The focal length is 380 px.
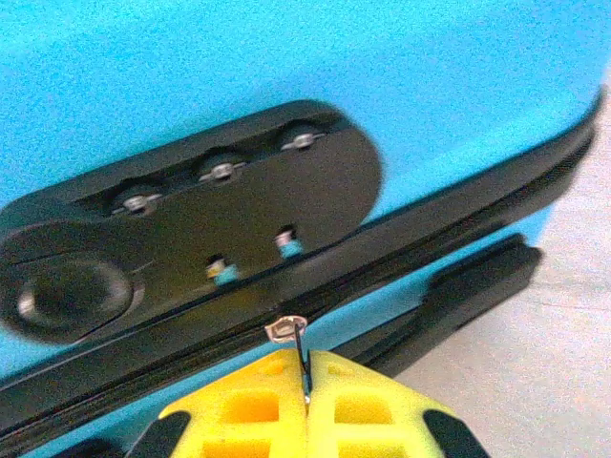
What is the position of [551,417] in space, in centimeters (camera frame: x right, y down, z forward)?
(11.5, 8.6, 17.1)

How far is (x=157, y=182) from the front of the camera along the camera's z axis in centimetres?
7.4

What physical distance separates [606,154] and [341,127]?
29.3 cm

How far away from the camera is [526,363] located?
0.189 m

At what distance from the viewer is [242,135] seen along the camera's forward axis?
0.077 metres

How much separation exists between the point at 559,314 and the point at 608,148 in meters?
0.161

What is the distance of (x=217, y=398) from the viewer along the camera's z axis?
69mm

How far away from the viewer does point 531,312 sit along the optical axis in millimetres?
206

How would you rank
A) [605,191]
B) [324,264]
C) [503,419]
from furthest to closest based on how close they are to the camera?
[605,191], [503,419], [324,264]

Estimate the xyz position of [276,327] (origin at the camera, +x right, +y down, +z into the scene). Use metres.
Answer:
(-0.007, 0.027, 0.105)

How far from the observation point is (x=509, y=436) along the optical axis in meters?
0.169

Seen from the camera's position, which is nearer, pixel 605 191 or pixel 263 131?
pixel 263 131

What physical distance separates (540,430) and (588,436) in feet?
0.060

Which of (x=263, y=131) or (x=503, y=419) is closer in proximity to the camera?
(x=263, y=131)

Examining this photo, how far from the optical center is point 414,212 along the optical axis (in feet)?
0.369

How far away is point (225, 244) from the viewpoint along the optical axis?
8.6 cm

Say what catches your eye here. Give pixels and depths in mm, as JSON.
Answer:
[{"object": "black lock plate", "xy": [181, 229], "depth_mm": 79}]

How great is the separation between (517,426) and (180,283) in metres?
0.172
